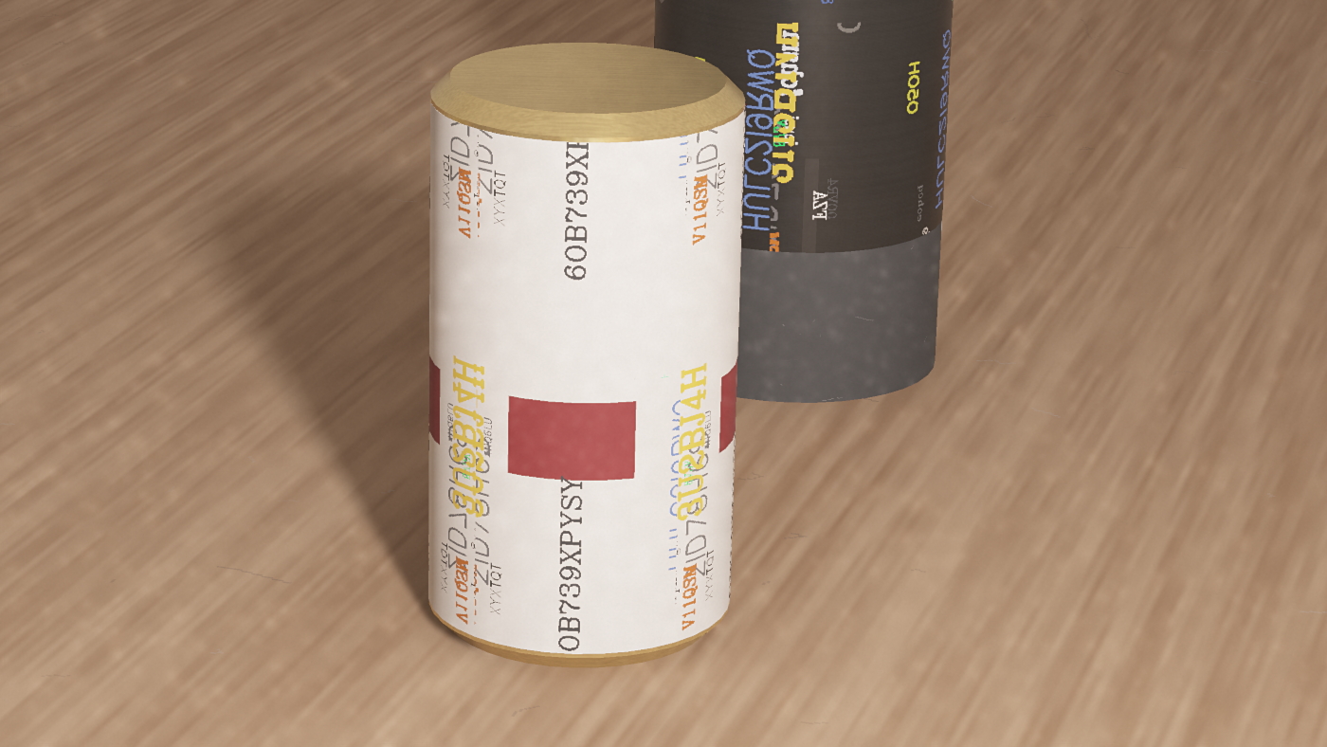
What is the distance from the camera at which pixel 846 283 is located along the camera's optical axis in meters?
0.98

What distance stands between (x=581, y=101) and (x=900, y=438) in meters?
0.20

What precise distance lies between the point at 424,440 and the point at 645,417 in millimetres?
160

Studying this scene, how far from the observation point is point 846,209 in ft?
3.18

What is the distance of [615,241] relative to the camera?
0.79m

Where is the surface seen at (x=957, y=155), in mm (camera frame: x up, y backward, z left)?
(68, -1205, -92)

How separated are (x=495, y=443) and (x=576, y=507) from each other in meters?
0.02

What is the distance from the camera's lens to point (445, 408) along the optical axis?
32.12 inches

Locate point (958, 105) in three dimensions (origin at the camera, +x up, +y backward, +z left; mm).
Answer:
(87, -1262, -96)

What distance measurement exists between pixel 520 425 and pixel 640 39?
54.8cm

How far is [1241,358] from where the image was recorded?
1026 millimetres

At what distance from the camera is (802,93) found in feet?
3.14

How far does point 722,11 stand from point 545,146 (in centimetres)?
18.6

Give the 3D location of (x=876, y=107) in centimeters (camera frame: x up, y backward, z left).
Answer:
(6.6, -96.3, -5.3)

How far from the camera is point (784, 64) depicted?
956 millimetres

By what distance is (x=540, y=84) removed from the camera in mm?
802

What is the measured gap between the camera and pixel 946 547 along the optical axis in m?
0.89

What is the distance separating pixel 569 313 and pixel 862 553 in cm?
12.8
